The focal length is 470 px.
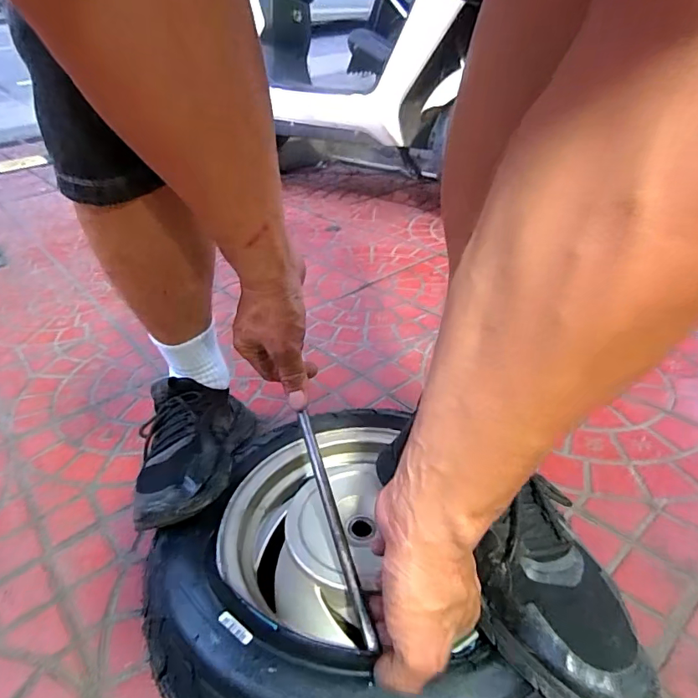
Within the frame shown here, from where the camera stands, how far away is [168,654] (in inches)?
13.23

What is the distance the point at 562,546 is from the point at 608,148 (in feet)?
0.973

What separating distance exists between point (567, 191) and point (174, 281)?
36.8 centimetres

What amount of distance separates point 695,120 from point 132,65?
23.5 cm

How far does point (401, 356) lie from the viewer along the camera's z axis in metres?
0.821

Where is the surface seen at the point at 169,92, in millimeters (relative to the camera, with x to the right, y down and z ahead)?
(-93, -132, 248)

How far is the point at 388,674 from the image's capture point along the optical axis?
0.918 ft

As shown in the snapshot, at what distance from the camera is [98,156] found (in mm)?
318

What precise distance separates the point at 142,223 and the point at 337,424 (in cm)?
30.9

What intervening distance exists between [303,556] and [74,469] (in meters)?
0.401

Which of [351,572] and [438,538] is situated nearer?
[438,538]

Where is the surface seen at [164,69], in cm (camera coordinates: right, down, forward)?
(-9.2, -13.8, 23.9)

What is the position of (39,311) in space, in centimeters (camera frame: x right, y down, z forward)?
(-71.9, -8.3, 106.7)

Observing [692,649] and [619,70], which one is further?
[692,649]

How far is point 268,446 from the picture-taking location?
545 millimetres

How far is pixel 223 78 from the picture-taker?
261 mm

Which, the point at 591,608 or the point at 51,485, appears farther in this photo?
the point at 51,485

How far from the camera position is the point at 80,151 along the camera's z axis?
31.4 cm

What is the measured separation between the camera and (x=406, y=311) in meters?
0.965

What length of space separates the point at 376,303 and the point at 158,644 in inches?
30.44

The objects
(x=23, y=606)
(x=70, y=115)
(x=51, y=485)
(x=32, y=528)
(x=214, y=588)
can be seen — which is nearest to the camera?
(x=70, y=115)

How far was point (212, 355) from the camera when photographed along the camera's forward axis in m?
0.577

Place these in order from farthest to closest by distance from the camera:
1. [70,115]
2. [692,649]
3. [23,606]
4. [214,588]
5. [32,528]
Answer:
[32,528] > [23,606] > [692,649] > [214,588] > [70,115]
